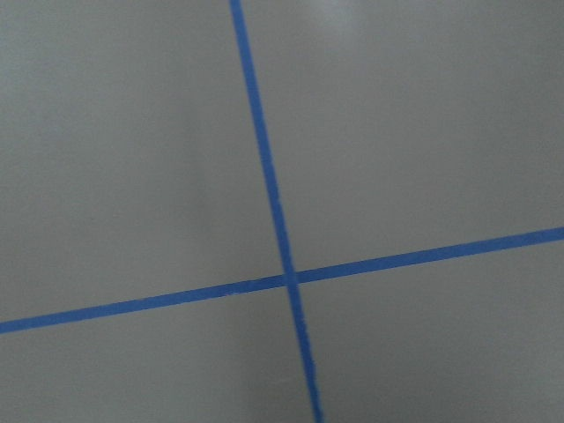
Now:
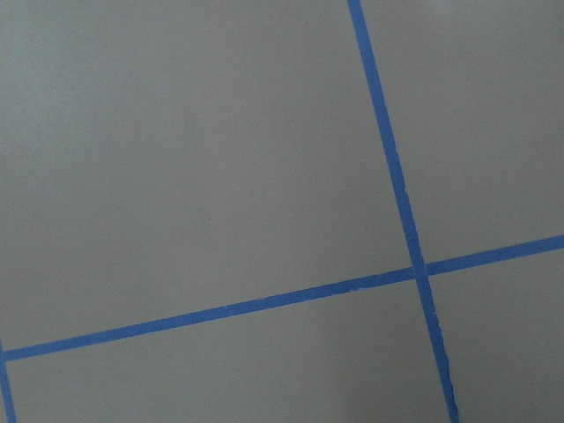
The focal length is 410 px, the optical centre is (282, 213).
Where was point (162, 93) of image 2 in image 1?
[59, 96]
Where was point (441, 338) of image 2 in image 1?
[308, 343]
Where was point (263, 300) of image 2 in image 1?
[143, 301]
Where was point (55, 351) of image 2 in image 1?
out of view
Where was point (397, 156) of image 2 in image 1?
[275, 168]
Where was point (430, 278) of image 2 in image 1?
[299, 285]
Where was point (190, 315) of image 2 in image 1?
[73, 314]
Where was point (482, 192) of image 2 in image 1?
[350, 206]
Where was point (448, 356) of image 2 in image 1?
[313, 360]
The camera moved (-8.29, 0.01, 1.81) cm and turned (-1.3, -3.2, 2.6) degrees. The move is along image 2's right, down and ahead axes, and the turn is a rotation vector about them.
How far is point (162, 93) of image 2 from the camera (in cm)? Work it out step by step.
Same point in image 1: (59, 96)
Lens distortion: small
Corrected for the turn = (59, 96) rotated by (1.3, 3.2, -2.6) degrees = (81, 99)
Parallax in x = 81 - 162 = -81 px
Pixels from centre = 81 - 282 = -201 px
Depth = (focal length * move right - pixels from centre * move ahead) / parallax = (410 * (-8.29) - (-201) * 1.81) / (-81) = (-3398.9 - (-363.81)) / (-81) = -3035.09 / (-81) = 37.5 cm
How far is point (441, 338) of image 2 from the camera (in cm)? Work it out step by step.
Same point in image 1: (308, 343)
Lens distortion: small
Corrected for the turn = (308, 343) rotated by (1.3, 3.2, -2.6) degrees = (336, 332)
Parallax in x = 336 - 441 = -105 px
Pixels from centre = 336 - 282 = 54 px
Depth = (focal length * move right - pixels from centre * move ahead) / parallax = (410 * (-8.29) - 54 * 1.81) / (-105) = (-3398.9 - 97.74) / (-105) = -3496.64 / (-105) = 33.3 cm
